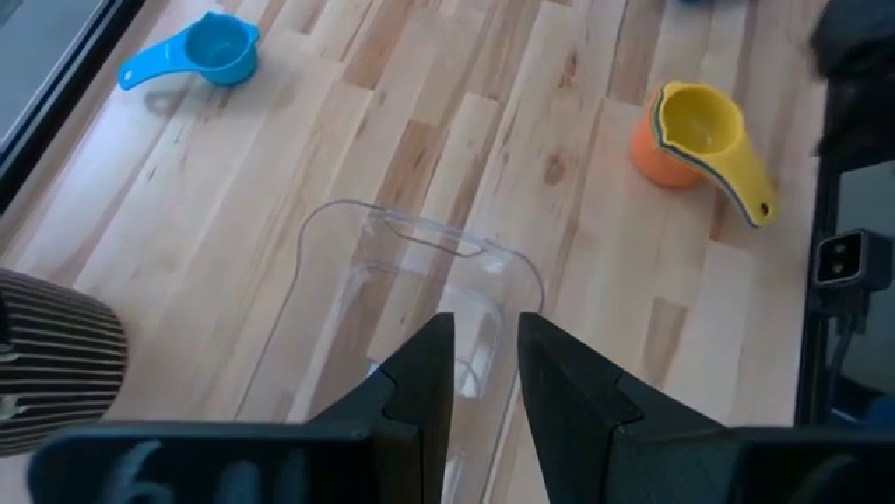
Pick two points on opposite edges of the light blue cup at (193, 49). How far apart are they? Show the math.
Physical size ≈ 10.8 cm
Edge pixels: (141, 51), (255, 48)
Apparent size = √((255 - 141)² + (51 - 48)²) = 114 px
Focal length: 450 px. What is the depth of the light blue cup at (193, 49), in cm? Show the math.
Depth = focal length · physical size / apparent size = 450 · 10.8 / 114 = 42.6 cm
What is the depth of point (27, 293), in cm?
29.9
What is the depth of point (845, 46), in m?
0.269
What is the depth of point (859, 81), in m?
0.296
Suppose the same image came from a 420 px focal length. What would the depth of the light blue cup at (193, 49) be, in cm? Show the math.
Depth = focal length · physical size / apparent size = 420 · 10.8 / 114 = 39.8 cm
